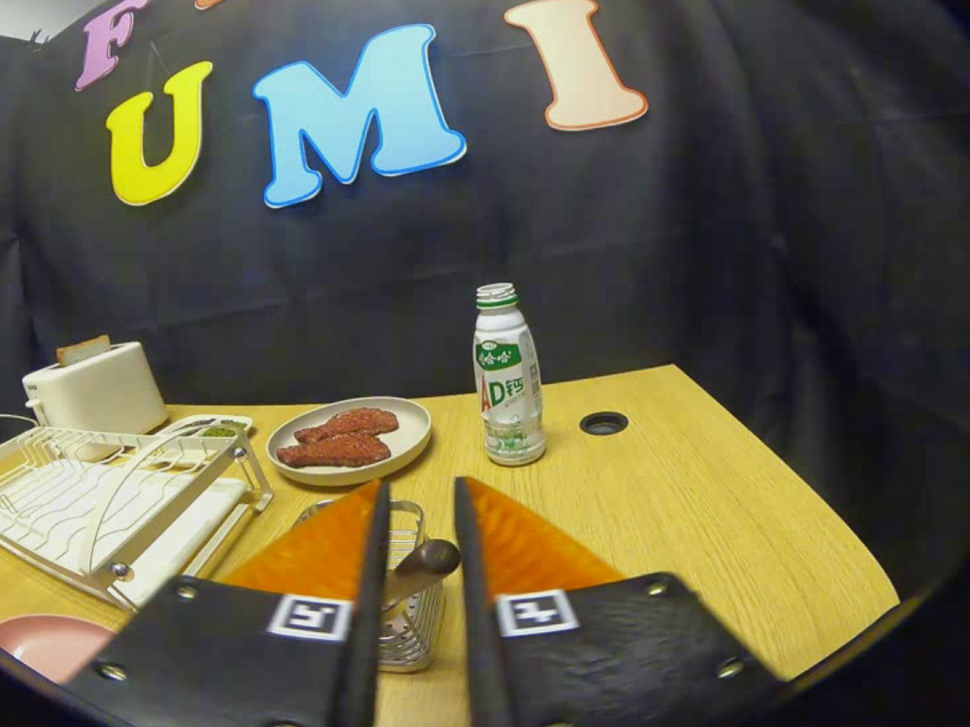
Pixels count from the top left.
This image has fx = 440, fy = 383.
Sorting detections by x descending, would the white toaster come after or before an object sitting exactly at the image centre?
after

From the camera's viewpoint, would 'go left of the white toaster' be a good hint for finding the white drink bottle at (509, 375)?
no

